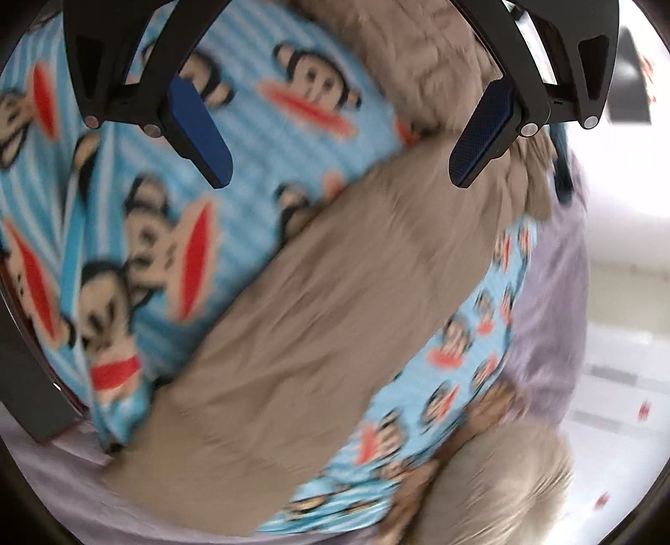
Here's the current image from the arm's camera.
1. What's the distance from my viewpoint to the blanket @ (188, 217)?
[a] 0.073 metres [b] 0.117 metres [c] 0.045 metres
[b] 0.117 metres
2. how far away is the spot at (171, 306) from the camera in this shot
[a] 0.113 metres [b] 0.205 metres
[a] 0.113 metres
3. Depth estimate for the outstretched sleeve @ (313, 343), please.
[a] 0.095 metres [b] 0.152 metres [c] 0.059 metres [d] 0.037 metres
[b] 0.152 metres
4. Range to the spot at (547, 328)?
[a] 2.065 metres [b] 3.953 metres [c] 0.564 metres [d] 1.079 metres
[c] 0.564 metres
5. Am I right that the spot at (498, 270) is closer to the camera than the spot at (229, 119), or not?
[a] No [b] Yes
[a] No
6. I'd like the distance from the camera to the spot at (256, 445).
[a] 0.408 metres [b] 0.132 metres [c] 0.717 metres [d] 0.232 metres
[b] 0.132 metres
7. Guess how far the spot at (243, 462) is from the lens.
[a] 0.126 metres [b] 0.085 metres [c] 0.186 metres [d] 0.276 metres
[a] 0.126 metres
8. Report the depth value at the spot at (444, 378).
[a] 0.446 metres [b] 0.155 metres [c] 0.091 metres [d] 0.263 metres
[d] 0.263 metres
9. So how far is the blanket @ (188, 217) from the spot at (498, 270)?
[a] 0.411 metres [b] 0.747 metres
[a] 0.411 metres
